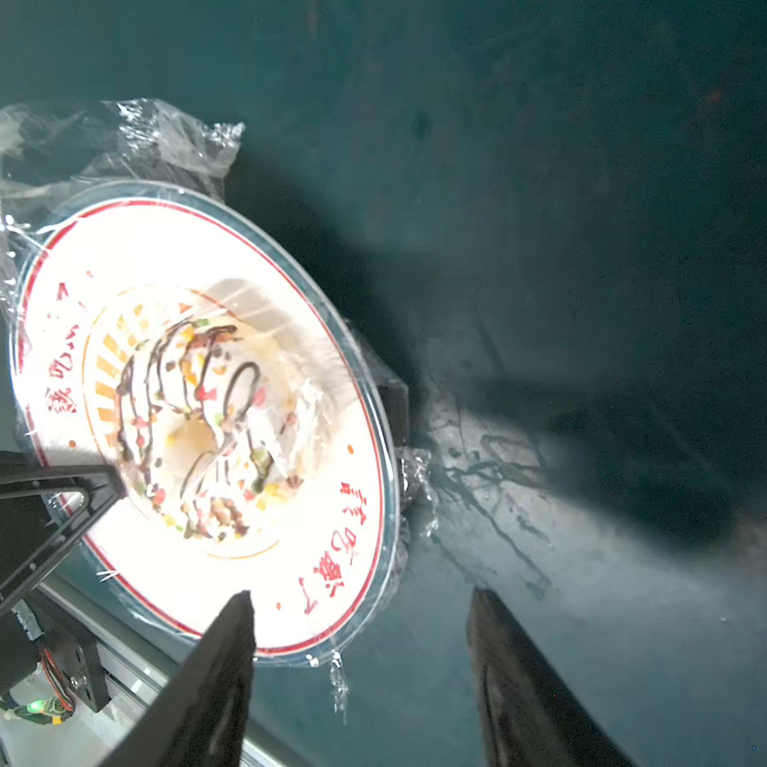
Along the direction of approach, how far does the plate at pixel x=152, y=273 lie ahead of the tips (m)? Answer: Around 0.082 m to go.
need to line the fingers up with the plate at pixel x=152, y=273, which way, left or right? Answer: I'm going with left.
